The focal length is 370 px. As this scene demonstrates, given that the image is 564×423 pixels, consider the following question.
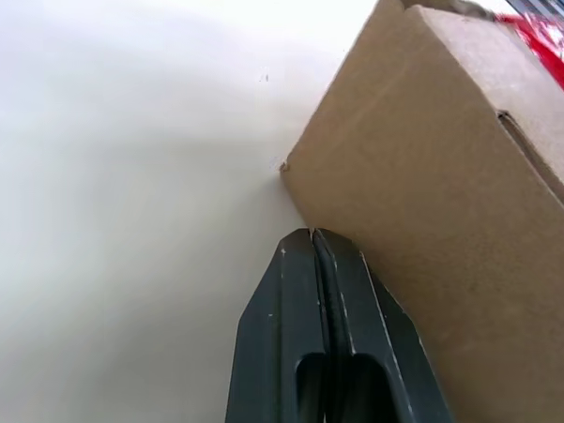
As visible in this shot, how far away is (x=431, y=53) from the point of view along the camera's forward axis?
66 millimetres

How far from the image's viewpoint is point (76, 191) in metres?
0.09

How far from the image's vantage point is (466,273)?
7.0cm

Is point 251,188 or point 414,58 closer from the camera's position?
point 414,58

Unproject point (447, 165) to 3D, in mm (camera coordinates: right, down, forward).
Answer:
(30, -8, 68)

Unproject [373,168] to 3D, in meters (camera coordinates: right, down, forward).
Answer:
(0.020, -0.009, 0.080)

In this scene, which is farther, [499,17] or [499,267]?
[499,17]

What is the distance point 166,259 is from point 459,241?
0.216 feet

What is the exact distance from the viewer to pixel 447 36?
0.07 meters

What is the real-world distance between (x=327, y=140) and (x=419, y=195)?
0.03m

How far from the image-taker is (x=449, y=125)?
66 millimetres

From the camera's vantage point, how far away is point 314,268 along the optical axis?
0.236 ft

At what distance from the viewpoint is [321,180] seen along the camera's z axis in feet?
0.32

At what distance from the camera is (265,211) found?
0.11 m

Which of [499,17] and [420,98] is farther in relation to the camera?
[499,17]

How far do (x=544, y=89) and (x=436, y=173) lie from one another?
1.82 inches

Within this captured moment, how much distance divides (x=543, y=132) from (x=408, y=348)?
4.8cm

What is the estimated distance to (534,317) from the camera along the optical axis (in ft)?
0.21

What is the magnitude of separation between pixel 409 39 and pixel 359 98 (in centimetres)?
1.5

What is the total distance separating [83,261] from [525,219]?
3.51 inches

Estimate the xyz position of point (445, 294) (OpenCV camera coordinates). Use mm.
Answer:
(34, 17, 75)
